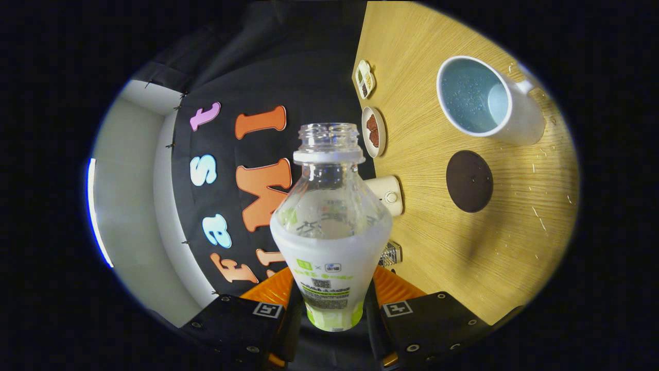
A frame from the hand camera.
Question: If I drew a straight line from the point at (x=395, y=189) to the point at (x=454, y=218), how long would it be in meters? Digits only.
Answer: 0.200

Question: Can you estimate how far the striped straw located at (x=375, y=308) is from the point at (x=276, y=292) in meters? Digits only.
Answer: No striped straw visible.

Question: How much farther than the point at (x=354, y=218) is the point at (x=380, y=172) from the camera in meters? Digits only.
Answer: 0.506

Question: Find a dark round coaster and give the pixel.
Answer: (x=469, y=181)

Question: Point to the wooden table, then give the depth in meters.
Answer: (x=463, y=257), 0.198 metres

